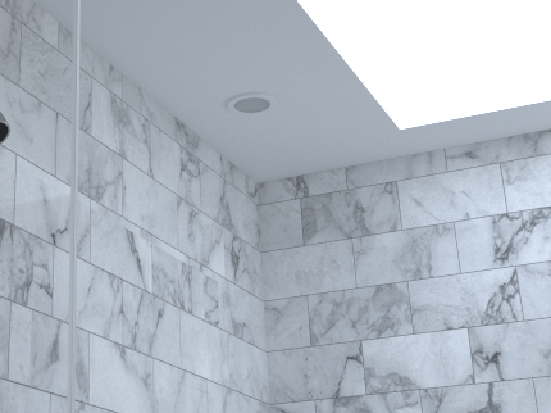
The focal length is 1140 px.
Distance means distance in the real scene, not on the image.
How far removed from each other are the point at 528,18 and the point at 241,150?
66.4 inches

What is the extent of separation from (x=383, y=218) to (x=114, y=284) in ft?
5.11

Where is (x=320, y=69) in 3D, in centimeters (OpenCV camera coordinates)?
(24, -71, 590)

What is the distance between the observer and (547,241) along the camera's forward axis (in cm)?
578

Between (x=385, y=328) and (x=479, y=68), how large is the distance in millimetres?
1482

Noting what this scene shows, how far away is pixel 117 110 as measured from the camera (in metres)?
5.84

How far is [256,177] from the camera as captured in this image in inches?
252

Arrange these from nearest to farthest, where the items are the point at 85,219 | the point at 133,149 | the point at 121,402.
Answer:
the point at 121,402
the point at 85,219
the point at 133,149

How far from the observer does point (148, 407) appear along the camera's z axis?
5.12 metres

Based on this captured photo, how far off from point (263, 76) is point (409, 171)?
3.12ft

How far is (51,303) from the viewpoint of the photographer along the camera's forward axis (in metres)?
5.08

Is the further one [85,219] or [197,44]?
[197,44]

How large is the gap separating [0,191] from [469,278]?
2.34 meters

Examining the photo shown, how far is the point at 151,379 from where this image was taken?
17.1 ft

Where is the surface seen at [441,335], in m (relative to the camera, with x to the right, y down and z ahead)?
(0.79, 0.62, 5.69)

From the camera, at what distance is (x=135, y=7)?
19.0 feet

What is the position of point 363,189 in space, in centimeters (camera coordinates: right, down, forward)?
(47, -10, 623)

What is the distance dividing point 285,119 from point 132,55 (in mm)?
886

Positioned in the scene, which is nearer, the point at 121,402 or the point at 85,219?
the point at 121,402

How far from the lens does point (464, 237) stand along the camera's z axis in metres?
5.92

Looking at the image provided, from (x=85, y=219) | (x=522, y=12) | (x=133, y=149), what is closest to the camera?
(x=85, y=219)

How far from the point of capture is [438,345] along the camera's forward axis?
18.6ft

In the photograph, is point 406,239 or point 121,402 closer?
point 121,402
